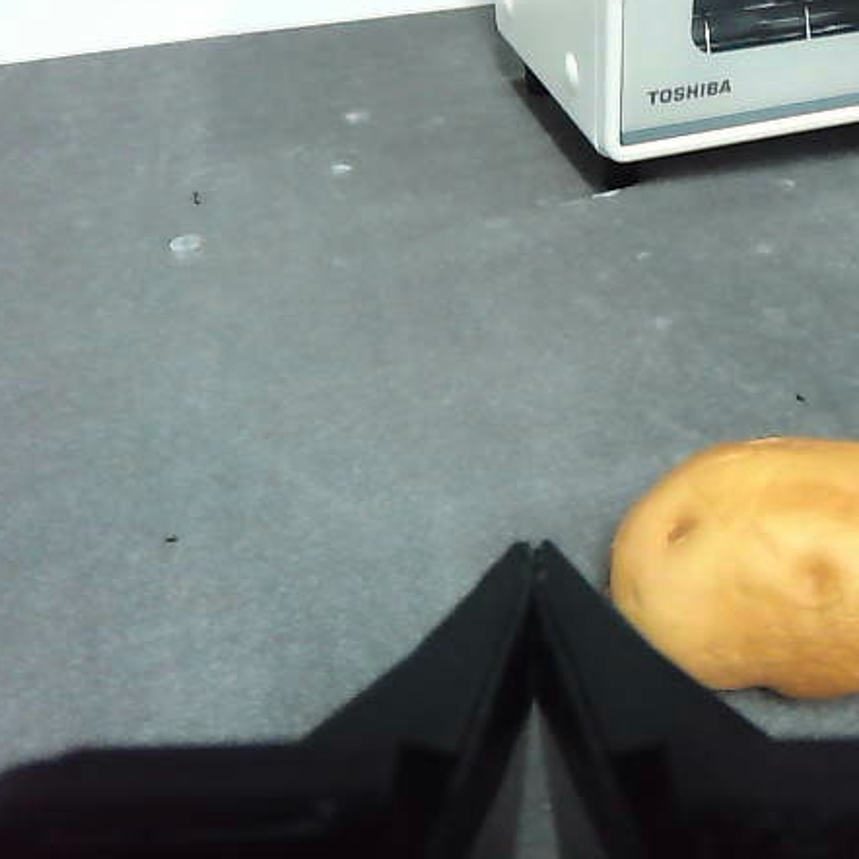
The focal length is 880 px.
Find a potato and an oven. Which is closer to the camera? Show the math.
Potato: at (809, 566), depth ≈ 19.9 cm
Oven: at (809, 41), depth ≈ 40.6 cm
Depths: 19.9 < 40.6
Answer: potato
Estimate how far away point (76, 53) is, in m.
0.662
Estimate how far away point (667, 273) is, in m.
0.387
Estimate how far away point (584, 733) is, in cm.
8.3
